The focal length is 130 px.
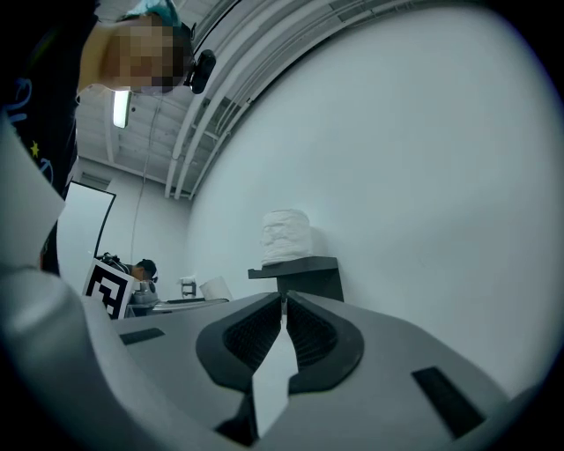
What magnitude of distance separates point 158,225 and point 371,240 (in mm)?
2622

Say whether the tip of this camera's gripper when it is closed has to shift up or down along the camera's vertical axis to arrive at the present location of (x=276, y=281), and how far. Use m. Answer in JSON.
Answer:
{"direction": "down", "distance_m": 0.097}

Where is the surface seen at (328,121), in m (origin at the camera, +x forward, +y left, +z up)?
(0.342, -0.144, 0.327)

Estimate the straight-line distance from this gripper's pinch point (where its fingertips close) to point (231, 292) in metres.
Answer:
0.49

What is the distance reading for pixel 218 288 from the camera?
6.82 inches

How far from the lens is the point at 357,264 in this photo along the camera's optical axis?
21.5 cm

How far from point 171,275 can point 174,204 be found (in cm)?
124.7

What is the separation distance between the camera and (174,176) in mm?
1814

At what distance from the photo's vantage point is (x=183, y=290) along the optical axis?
3.012ft

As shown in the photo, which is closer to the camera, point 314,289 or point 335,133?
point 314,289

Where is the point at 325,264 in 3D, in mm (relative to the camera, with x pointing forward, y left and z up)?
(205, -70, -64)

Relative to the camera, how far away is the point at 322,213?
292mm

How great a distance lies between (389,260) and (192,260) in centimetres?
151.7

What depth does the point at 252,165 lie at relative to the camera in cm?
63.2

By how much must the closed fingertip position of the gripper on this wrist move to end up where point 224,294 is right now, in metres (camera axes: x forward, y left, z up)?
(0.066, 0.078, -0.048)

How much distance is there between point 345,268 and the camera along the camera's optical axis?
22.9 cm

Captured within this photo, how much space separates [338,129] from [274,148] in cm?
29.3

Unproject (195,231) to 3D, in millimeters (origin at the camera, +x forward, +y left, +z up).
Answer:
(1354, 990, -68)

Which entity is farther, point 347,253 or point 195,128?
point 195,128

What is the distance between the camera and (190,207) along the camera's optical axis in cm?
223.3

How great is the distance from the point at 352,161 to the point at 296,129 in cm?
30.6

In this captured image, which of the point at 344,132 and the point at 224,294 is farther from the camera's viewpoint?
the point at 344,132

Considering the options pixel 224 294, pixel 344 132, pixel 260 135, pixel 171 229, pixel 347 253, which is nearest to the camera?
pixel 224 294

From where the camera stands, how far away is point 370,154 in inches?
9.31

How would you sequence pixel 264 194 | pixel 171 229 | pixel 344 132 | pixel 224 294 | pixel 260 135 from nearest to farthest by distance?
pixel 224 294 < pixel 344 132 < pixel 264 194 < pixel 260 135 < pixel 171 229

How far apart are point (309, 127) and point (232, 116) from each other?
1.29 meters

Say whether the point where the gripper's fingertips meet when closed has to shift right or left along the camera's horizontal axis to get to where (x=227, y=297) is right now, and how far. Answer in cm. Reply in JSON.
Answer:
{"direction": "left", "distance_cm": 7.3}
